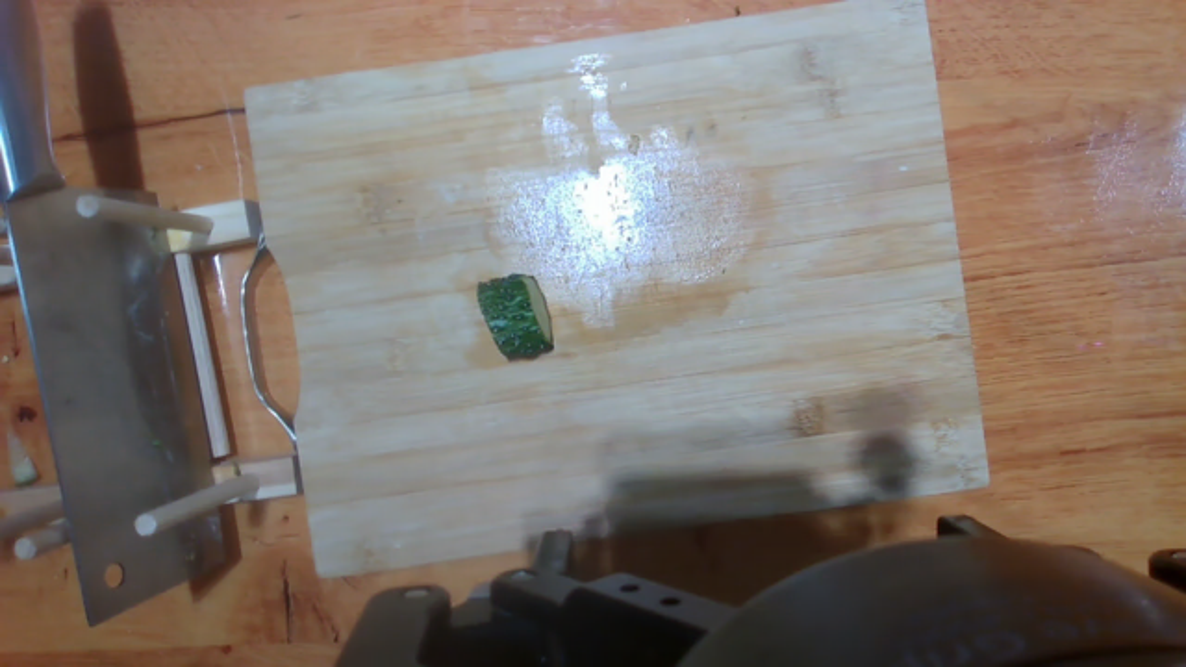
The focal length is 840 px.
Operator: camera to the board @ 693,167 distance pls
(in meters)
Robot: 0.405 m
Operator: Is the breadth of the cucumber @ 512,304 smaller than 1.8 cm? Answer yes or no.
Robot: no
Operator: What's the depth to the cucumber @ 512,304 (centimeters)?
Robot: 37.5 cm
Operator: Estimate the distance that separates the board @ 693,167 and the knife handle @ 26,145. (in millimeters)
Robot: 282 mm
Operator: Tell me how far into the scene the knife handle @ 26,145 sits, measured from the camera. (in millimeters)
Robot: 333 mm
